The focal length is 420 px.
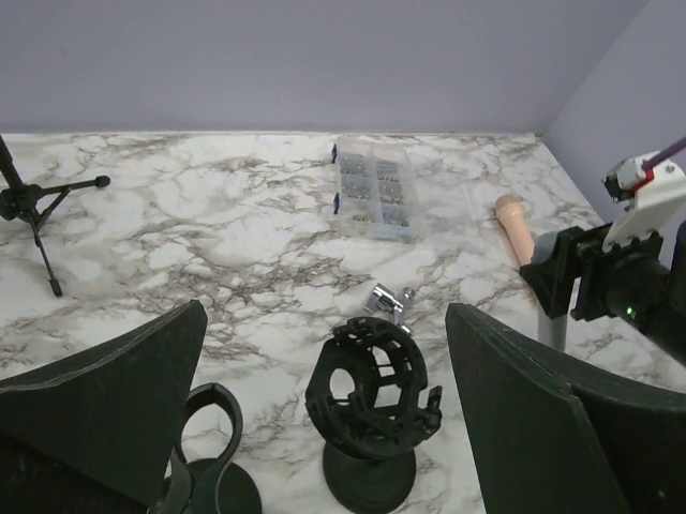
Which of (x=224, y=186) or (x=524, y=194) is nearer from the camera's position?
(x=224, y=186)

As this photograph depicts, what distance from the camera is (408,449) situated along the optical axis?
30.8cm

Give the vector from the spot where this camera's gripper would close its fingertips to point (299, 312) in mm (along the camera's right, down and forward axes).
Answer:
(-57, 49, 423)

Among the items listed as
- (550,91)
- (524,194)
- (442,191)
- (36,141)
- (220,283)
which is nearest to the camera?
(220,283)

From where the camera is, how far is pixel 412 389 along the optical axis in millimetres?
315

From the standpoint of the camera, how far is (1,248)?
51.9cm

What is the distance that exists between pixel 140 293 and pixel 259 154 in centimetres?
32.1

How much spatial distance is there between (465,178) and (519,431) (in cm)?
79.9

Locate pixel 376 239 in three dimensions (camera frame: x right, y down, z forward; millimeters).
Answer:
(50, -37, 683)

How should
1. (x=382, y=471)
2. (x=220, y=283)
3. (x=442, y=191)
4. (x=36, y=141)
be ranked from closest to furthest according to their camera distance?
(x=382, y=471), (x=220, y=283), (x=36, y=141), (x=442, y=191)

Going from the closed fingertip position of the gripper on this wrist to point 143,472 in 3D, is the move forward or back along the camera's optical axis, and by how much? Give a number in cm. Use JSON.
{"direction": "back", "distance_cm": 4.6}

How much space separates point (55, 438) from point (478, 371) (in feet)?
0.320

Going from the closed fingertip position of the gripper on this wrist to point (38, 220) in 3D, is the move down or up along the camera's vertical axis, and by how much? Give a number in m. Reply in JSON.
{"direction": "up", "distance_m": 0.072}

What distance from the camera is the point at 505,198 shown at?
2.505 feet

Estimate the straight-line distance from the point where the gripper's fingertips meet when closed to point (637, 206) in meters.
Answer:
0.305

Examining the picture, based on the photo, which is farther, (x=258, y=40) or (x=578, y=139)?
(x=578, y=139)

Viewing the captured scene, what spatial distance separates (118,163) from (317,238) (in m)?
0.328

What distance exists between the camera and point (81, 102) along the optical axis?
630 millimetres

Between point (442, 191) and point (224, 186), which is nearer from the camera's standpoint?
point (224, 186)

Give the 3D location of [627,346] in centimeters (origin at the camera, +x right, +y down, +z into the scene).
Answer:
(46.6, 13.9, 68.7)

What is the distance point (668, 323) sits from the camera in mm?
319

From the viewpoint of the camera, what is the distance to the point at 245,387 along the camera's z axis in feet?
1.636

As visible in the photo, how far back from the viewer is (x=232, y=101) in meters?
0.704

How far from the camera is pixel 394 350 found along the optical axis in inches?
14.16

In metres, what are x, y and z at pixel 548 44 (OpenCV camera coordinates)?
(0.389, -0.418, 0.797)

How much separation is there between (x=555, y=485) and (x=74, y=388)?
0.297ft

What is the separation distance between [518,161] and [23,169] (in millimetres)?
905
